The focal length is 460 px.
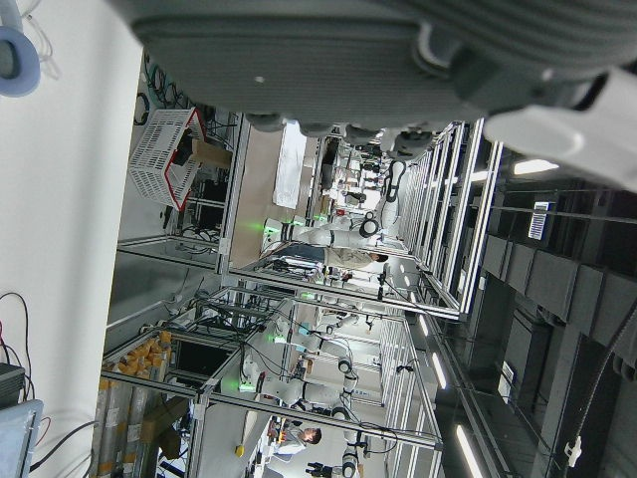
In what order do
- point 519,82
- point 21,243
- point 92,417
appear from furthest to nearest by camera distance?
point 92,417
point 21,243
point 519,82

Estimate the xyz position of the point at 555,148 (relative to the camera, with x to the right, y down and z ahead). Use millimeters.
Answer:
(52, -19, 101)

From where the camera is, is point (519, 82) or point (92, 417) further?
point (92, 417)

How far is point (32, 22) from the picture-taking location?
31.93 inches

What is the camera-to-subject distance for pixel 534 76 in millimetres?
80

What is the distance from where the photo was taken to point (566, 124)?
3.72 inches

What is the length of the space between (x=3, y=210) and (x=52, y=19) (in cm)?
36.4

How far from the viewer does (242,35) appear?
88 millimetres

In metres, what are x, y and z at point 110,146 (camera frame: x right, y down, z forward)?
(-0.457, -0.197, 1.005)

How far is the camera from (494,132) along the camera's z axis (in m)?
0.10

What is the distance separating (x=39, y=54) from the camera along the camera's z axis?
2.722 ft

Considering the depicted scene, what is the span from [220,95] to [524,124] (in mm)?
69

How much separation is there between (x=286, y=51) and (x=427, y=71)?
1.11 inches

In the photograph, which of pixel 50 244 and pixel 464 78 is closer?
pixel 464 78

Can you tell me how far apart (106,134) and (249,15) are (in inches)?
40.28

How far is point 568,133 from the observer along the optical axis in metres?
0.10

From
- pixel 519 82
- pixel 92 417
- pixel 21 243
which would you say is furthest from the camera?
pixel 92 417

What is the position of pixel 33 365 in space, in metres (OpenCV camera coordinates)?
(-0.585, 0.263, 0.936)

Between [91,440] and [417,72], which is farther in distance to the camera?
[91,440]

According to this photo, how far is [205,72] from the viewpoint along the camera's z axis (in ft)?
0.33

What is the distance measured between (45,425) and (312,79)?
3.736 feet

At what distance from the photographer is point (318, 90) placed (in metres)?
0.10

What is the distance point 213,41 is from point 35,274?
990 mm
